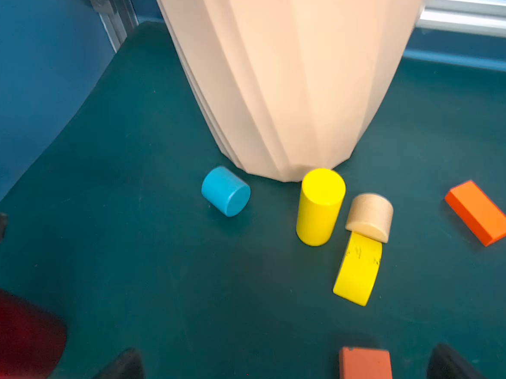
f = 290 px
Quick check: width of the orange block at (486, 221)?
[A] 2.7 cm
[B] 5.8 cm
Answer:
A
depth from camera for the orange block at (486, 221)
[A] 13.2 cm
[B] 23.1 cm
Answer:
B
